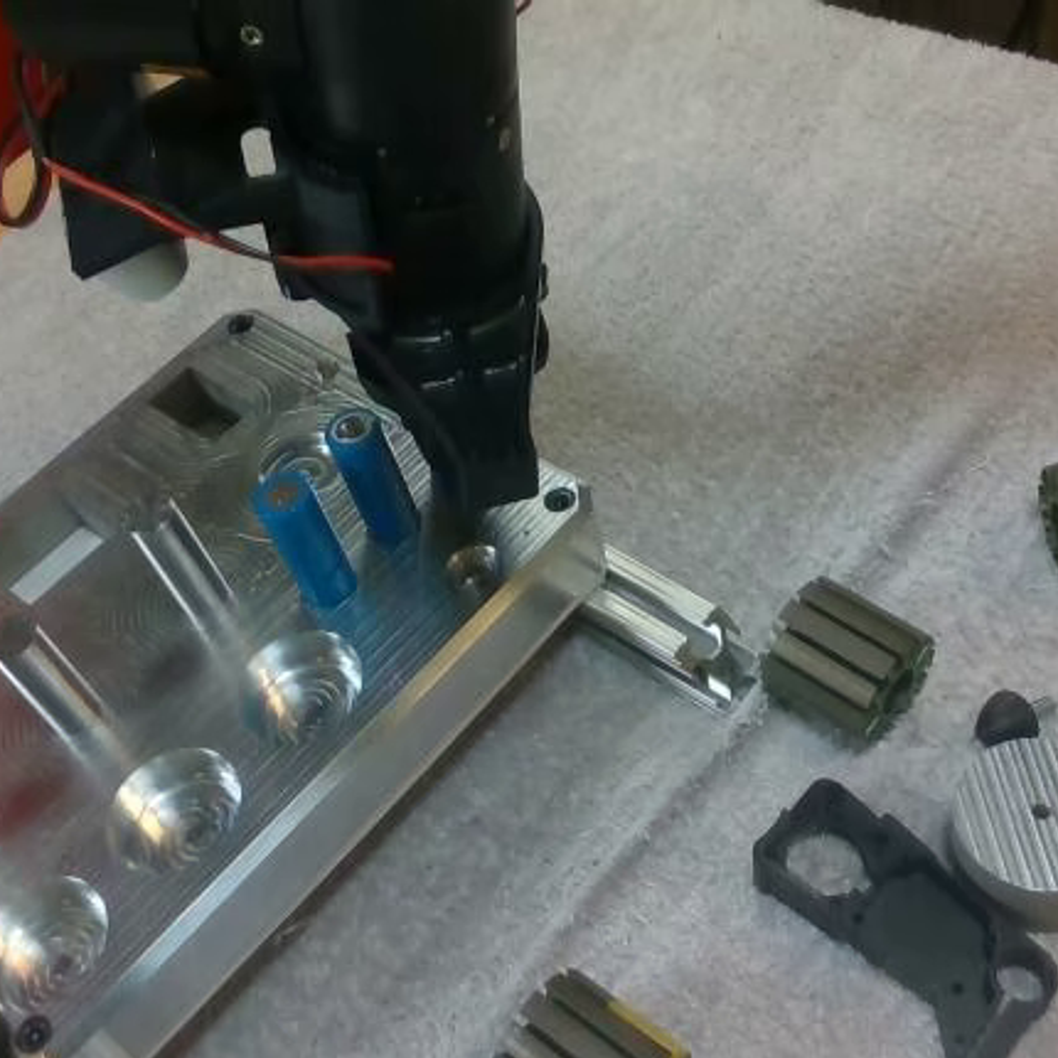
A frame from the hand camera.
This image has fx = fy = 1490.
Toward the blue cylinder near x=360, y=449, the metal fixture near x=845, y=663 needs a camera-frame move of 0.144m left, 0.063m up and 0.006m back.
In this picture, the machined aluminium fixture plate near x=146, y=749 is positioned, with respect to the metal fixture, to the left.
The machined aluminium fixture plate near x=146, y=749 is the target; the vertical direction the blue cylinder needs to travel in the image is down.
